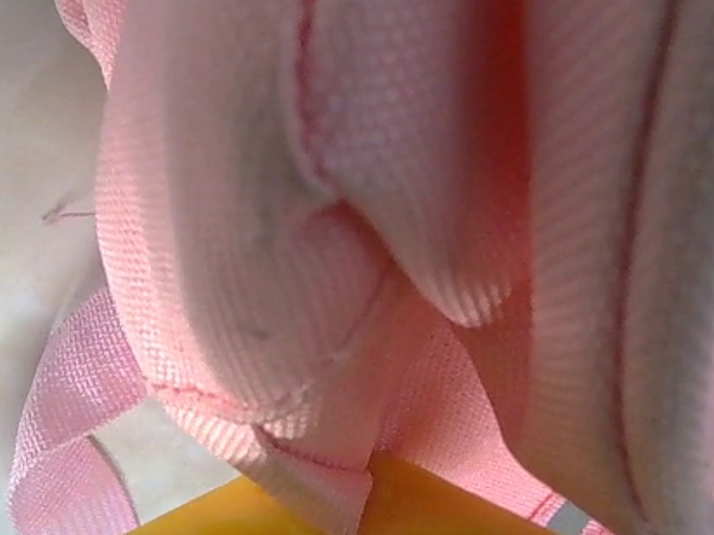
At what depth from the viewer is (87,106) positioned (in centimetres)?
12.7

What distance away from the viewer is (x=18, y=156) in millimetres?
125

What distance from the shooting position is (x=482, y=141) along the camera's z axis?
61mm

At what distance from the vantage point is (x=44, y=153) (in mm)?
127

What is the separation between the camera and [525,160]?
0.061 m

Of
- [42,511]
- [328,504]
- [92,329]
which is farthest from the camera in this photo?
[42,511]

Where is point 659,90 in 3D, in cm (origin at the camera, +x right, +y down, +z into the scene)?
(2.2, -1.3, 5.0)

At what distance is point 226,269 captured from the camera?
0.196 feet

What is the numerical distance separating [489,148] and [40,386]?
12.3 cm

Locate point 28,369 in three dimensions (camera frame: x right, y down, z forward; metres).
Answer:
(-0.071, 0.022, 0.146)

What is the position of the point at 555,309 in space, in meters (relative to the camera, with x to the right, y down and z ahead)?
(0.018, 0.004, 0.061)

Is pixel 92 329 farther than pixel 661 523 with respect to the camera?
Yes

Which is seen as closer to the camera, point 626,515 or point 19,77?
point 626,515

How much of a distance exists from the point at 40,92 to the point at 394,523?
98 mm

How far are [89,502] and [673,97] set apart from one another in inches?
6.48

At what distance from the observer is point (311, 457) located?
0.229 ft

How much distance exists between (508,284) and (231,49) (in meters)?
0.033

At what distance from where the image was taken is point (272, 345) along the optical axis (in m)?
0.062

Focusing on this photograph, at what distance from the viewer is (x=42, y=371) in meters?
0.146

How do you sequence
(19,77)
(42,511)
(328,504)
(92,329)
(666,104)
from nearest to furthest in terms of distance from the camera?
(666,104), (328,504), (19,77), (92,329), (42,511)

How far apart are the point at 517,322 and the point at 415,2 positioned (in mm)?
32

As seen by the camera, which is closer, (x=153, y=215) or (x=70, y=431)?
(x=153, y=215)
